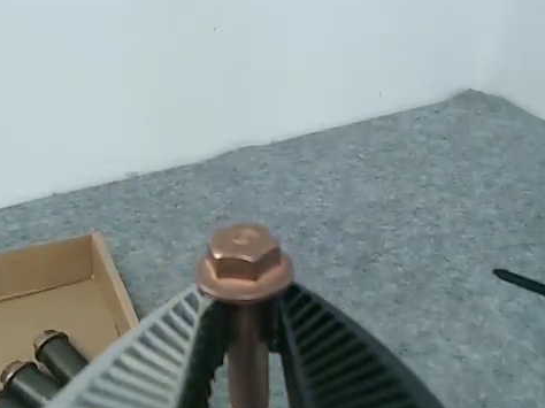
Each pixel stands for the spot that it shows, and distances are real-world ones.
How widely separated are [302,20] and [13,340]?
0.403 metres

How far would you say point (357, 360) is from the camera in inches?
3.65

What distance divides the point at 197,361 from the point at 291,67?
512 millimetres

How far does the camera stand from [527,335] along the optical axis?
39.2 centimetres

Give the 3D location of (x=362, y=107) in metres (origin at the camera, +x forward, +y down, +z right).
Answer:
(0.670, -0.126, 0.117)

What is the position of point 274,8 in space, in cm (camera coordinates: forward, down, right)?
(52.3, -19.7, 0.2)

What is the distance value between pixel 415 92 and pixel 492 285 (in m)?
0.353

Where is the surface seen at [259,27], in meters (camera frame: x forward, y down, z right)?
(0.525, -0.179, -0.013)

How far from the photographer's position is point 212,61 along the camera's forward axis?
51.7 centimetres

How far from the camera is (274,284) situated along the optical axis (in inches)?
4.58

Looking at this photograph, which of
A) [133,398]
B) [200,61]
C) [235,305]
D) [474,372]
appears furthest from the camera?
[200,61]

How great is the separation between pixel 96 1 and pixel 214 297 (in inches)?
15.33

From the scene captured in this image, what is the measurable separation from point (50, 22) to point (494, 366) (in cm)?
42.9

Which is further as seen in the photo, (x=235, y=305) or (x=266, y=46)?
(x=266, y=46)

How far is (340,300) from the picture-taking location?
41.2cm

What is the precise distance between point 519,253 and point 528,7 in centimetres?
40.1

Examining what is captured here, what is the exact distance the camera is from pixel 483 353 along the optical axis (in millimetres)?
376

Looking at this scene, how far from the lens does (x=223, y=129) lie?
57.1 cm

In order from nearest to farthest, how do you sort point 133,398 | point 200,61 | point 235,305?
point 133,398 < point 235,305 < point 200,61

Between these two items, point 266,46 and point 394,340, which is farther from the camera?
point 266,46

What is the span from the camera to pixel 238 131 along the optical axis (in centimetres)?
58.3

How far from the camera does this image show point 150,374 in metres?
0.091

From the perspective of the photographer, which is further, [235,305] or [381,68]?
[381,68]
